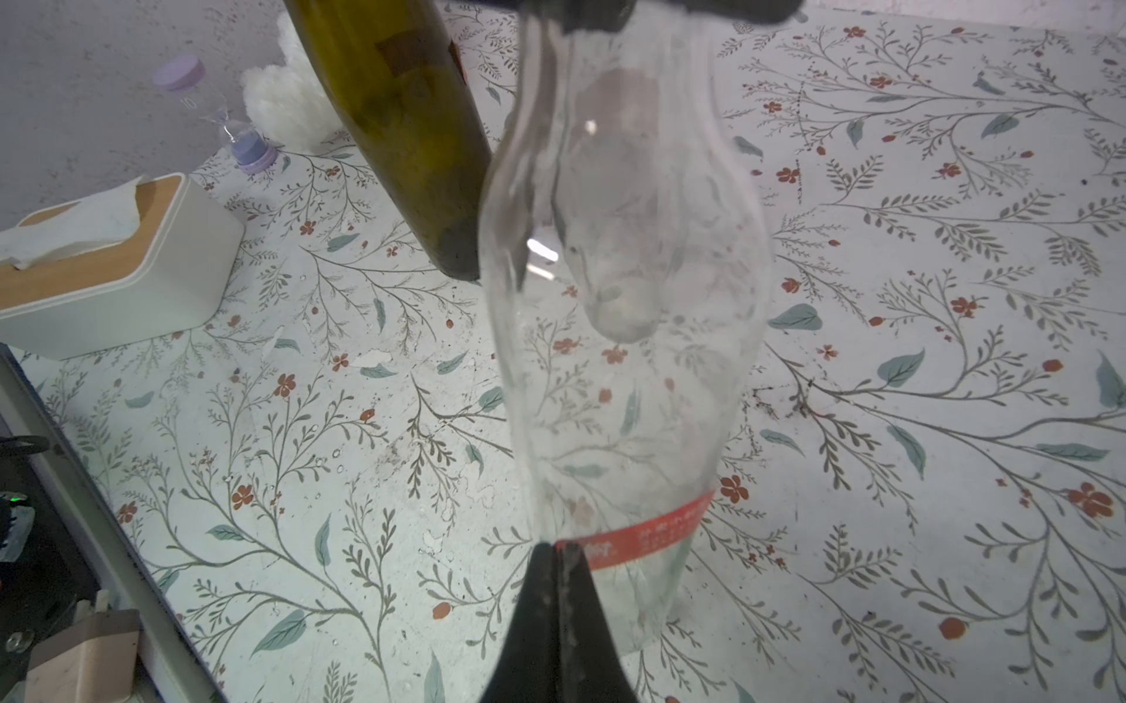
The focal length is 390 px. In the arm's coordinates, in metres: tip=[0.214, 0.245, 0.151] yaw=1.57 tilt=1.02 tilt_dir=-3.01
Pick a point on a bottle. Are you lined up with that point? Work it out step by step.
Bottle: at (381, 50)
Where the gripper would land if it went straight down: (614, 584)
Gap right in the picture ≈ -0.085 m
Gap up in the picture ≈ 0.208 m
Picture right, in the arm's axes = (cos(yaw), sin(yaw)) = (cos(1.57), sin(1.57)) = (0.001, 1.000)
Picture up, in the arm's axes = (-sin(yaw), cos(yaw)) = (-1.000, 0.001)
Move = gap right × picture right + gap up × picture up = -0.085 × (0.001, 1.000) + 0.208 × (-1.000, 0.001) = (-0.208, -0.085) m
New position = tip + move = (0.214, 0.245) + (-0.208, -0.085) = (0.006, 0.160) m
Distance to move = √((-0.208)² + (-0.085)²) = 0.225 m
Lined up (within 0.02 m)? 0.225 ≥ 0.02, so no
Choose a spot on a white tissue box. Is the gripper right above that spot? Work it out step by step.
White tissue box: at (142, 289)
Where the gripper would land if it went straight down: (614, 584)
Gap right in the picture ≈ -0.359 m
Gap up in the picture ≈ 0.188 m
Picture right, in the arm's axes = (cos(yaw), sin(yaw)) = (cos(1.57), sin(1.57)) = (0.001, 1.000)
Picture up, in the arm's axes = (-sin(yaw), cos(yaw)) = (-1.000, 0.001)
Move = gap right × picture right + gap up × picture up = -0.359 × (0.001, 1.000) + 0.188 × (-1.000, 0.001) = (-0.188, -0.359) m
New position = tip + move = (0.214, 0.245) + (-0.188, -0.359) = (0.026, -0.114) m
Distance to move = √((-0.188)² + (-0.359)²) = 0.405 m
Lined up (within 0.02 m)? 0.405 ≥ 0.02, so no
